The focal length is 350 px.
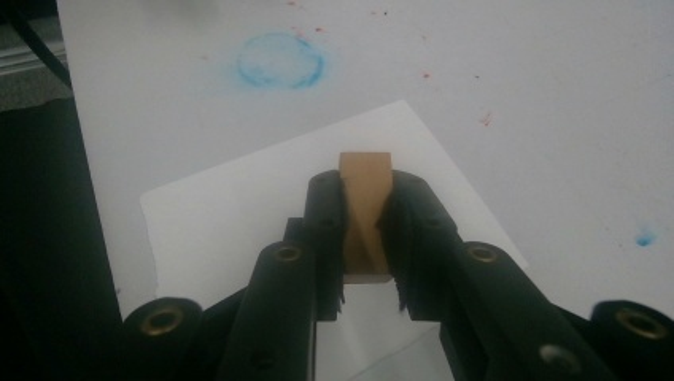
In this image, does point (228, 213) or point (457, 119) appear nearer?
point (228, 213)

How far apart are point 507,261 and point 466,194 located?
10.3 centimetres

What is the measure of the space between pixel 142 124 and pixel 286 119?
0.234 feet

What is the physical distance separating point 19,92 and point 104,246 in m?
1.122

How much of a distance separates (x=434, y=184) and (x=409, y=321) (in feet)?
0.217

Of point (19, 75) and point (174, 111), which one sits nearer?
point (174, 111)

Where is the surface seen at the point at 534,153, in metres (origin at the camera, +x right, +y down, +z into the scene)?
(0.107, -0.021, 0.185)

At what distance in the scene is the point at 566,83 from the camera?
0.213 meters

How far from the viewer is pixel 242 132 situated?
0.567 feet

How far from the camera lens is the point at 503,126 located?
0.628 feet

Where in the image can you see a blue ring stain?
[283, 61]

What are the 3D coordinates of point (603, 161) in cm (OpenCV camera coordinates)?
(14.7, -1.7, 18.7)

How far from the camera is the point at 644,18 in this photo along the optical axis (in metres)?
0.254

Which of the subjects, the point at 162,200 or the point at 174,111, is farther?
the point at 174,111

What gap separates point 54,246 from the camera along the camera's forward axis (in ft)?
0.472

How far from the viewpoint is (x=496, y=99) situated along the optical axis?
200mm

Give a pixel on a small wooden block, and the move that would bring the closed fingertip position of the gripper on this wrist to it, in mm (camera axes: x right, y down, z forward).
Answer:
[367,208], offset (0, -3, -13)

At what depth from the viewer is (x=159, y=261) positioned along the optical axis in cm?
14.1

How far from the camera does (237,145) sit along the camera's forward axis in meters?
0.169
